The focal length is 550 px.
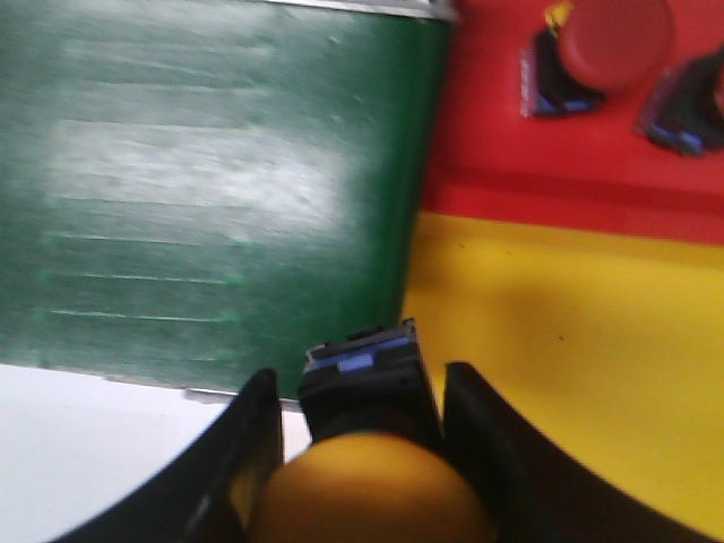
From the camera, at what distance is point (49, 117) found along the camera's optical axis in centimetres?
20.2

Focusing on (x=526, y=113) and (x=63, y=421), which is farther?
(x=63, y=421)

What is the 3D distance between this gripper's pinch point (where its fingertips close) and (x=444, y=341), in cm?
16.3

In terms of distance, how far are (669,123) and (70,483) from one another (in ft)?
1.134

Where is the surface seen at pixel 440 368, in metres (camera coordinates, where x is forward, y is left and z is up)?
(0.276, -0.037, -0.054)

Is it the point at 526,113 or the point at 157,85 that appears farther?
the point at 526,113

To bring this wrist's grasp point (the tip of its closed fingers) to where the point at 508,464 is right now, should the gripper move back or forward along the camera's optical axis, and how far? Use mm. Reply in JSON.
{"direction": "back", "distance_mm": 40}

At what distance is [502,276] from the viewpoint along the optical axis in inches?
10.75

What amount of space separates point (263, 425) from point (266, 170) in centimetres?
12.5

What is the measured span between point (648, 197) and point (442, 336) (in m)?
0.117

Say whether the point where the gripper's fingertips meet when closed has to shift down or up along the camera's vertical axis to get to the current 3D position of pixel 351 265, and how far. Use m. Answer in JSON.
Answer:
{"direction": "up", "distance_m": 0.030}

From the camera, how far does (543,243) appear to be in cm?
27.1

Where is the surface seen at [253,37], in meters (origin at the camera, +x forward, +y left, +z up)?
(0.196, 0.039, 0.078)

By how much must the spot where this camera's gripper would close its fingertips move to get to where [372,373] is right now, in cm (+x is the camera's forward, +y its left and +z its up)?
(-1.0, -0.1, 1.0)

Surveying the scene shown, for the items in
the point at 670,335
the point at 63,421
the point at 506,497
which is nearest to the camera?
the point at 506,497

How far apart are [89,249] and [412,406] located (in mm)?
152

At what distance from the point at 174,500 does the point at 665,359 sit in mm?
266

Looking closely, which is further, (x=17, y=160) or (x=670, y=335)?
(x=670, y=335)

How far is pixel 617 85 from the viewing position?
0.188 metres

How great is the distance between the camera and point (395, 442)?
88 mm

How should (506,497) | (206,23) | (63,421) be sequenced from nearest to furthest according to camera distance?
(506,497) → (206,23) → (63,421)

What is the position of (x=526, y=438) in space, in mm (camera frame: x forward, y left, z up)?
(84, -24, -27)

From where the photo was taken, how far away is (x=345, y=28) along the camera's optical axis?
194 millimetres

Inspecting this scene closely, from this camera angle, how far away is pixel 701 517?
0.281 meters

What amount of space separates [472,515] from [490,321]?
0.651ft

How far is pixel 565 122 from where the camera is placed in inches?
10.23

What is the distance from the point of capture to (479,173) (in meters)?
0.268
